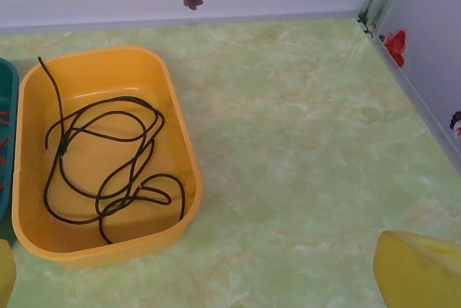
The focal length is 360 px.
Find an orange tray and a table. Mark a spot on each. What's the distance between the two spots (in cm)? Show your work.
Orange tray: at (184, 158), depth: about 35.9 cm
Table: at (305, 130), depth: about 44.8 cm
Gap in the image plane: about 15.1 cm
Depth gap = 44.8 - 35.9 = 8.9 cm
Distance = sqrt(gap in the image plane^2 + depth gap^2) = sqrt(15.1^2 + 8.9^2) = 17.5 cm
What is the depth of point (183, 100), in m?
0.475
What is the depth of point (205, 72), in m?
0.510
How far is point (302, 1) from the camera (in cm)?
61.6
